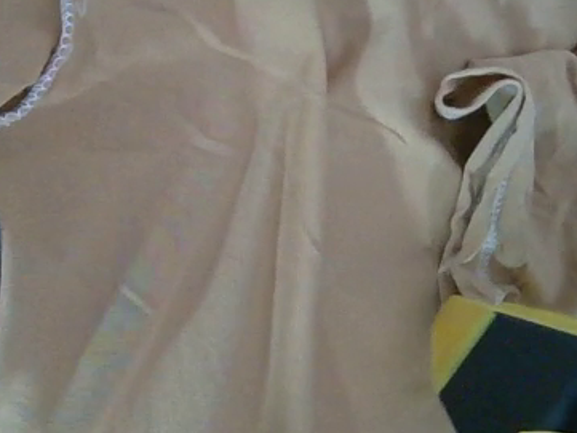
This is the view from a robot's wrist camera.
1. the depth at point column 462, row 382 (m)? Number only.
0.218
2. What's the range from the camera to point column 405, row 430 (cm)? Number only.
26.1
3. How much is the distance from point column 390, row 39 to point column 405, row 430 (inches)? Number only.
6.1
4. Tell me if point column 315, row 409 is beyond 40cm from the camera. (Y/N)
N
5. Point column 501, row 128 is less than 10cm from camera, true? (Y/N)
N
